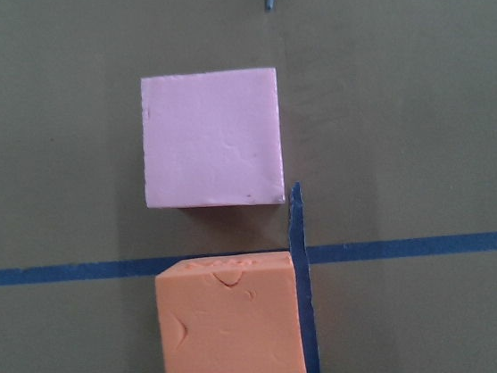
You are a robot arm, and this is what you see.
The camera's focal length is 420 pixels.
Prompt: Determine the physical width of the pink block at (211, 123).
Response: 6.0 centimeters

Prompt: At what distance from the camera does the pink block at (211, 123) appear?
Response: 18.2 centimeters

